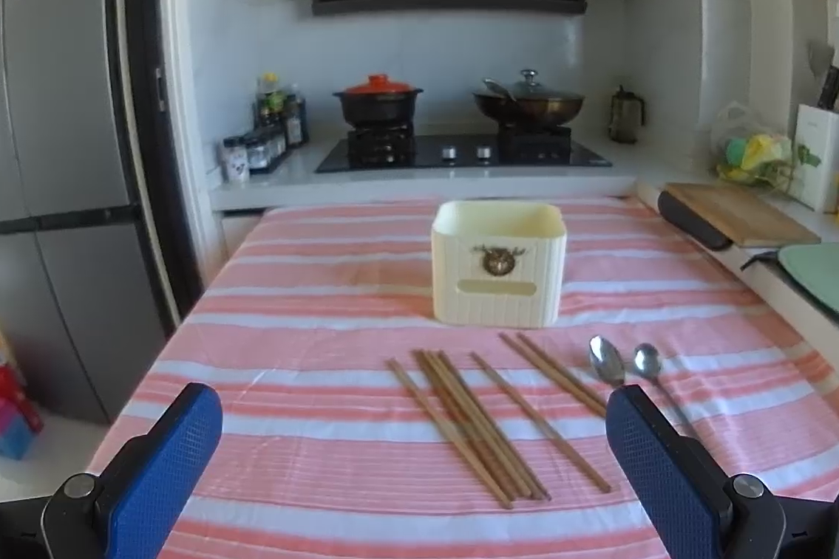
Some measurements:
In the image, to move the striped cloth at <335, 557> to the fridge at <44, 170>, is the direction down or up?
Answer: up
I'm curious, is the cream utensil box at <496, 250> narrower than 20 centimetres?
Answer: yes
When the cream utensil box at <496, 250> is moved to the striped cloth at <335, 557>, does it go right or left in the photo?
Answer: left
